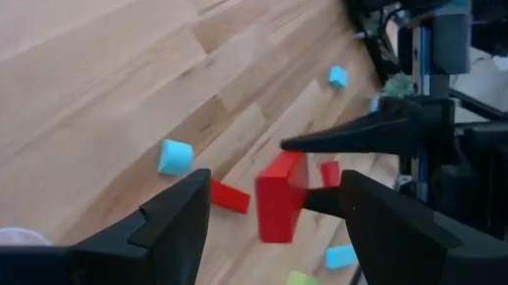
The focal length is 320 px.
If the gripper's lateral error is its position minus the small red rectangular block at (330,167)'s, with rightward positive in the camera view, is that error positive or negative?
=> negative
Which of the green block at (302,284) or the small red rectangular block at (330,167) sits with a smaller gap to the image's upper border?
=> the small red rectangular block
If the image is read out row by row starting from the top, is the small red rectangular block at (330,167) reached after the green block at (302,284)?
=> no
